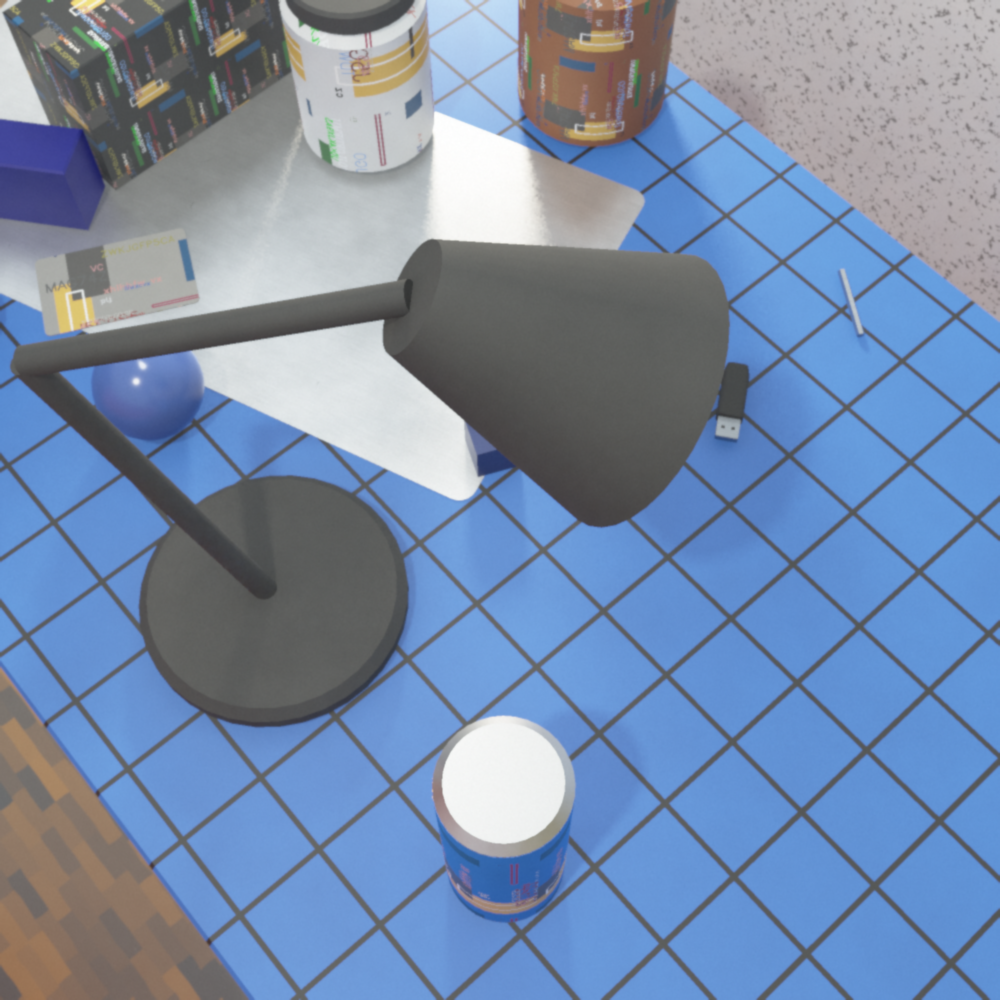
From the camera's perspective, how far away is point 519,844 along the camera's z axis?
1.619ft

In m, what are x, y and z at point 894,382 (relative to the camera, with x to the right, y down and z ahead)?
(0.213, -0.063, 0.739)

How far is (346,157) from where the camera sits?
0.792 m

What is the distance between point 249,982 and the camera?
599mm

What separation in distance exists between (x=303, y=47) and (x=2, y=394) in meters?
0.246

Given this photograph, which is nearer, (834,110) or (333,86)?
(333,86)

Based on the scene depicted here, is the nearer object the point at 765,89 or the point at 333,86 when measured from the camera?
the point at 333,86

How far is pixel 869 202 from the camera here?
1.144 m

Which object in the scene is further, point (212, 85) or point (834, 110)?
point (834, 110)

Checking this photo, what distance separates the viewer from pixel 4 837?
4.780 ft

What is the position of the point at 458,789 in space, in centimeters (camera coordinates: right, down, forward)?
(-1.5, 10.6, 50.2)

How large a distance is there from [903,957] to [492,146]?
1.635 ft

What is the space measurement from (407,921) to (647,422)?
0.288 metres

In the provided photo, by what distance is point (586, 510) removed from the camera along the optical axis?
468mm

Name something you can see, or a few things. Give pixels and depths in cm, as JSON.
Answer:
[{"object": "plug", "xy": [732, 401], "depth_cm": 72.2}, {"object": "can", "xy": [504, 816], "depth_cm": 49.7}]

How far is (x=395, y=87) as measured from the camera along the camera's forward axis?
74.9 centimetres

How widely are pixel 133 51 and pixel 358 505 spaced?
282 millimetres

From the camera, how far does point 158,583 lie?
668mm
